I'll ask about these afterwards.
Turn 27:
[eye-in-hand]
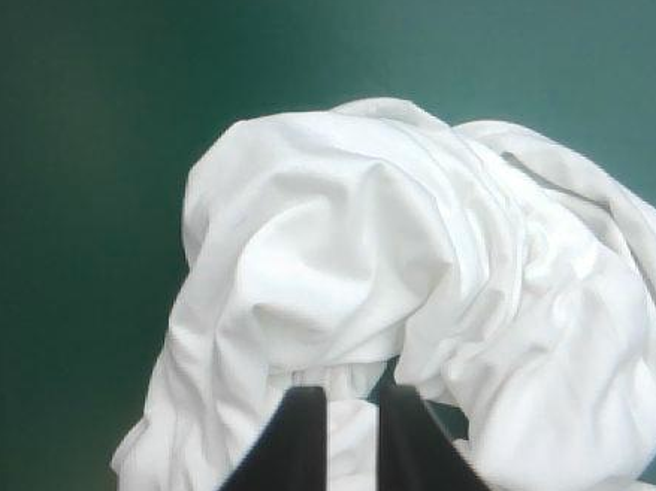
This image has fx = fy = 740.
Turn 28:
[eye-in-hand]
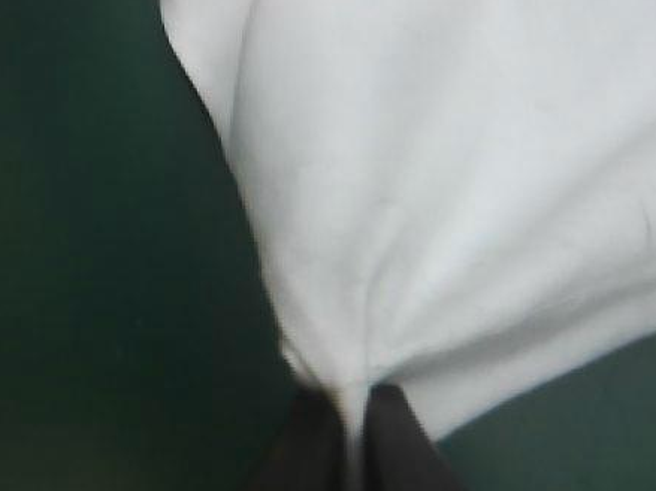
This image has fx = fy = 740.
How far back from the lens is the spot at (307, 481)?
About 3.4 in
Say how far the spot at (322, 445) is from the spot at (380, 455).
About 0.3 in
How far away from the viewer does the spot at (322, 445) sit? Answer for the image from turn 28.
About 3.7 in
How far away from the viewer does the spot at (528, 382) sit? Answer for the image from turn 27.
About 12.7 in
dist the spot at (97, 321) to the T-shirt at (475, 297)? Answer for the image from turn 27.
About 7.6 in
